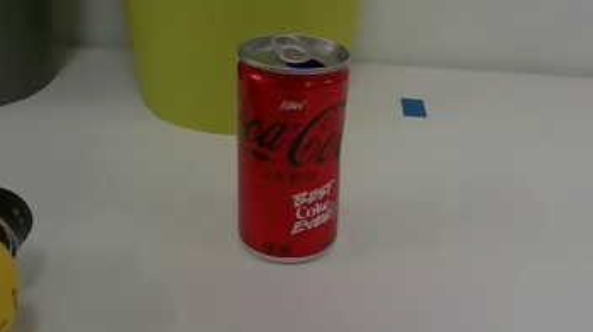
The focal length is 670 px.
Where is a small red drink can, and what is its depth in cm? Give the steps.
Position in the image: (292, 149)
Endpoints: (293, 36), (293, 261)
Size in pixels = 261 - 36 = 225 px
Physical size ≈ 11.1 cm
Depth = focal length * physical size / size in pixels = 670 * 11.1 / 225 = 33.1 cm
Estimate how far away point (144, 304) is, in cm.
30.3
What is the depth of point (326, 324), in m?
0.303
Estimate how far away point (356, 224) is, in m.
0.380
